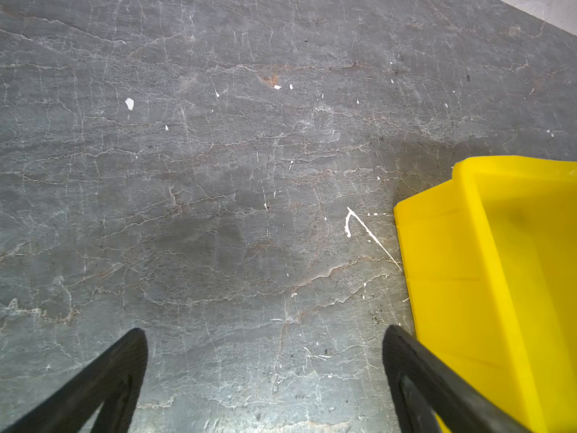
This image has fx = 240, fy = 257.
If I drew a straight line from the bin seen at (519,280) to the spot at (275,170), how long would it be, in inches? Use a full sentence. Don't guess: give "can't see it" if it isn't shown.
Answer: Between the bin seen at (519,280) and the spot at (275,170), the distance is 10.1 inches.
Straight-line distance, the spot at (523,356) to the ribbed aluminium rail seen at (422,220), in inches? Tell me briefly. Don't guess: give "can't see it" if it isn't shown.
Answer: can't see it
